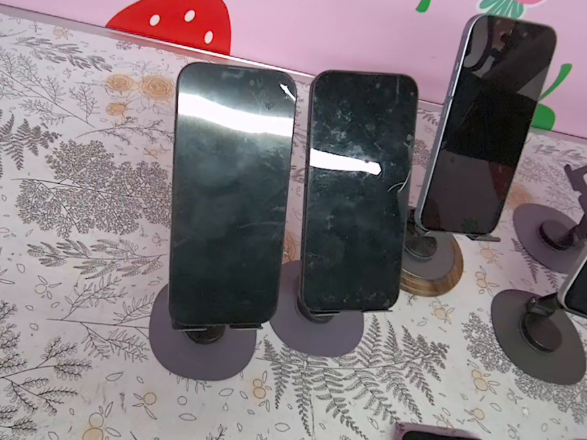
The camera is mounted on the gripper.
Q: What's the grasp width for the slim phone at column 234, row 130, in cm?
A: Approximately 7.0 centimetres
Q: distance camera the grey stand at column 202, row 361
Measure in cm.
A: Approximately 33.6 centimetres
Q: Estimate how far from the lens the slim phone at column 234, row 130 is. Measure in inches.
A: Approximately 10.4 inches
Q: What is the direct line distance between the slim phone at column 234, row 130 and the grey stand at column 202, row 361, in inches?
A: Approximately 6.4 inches
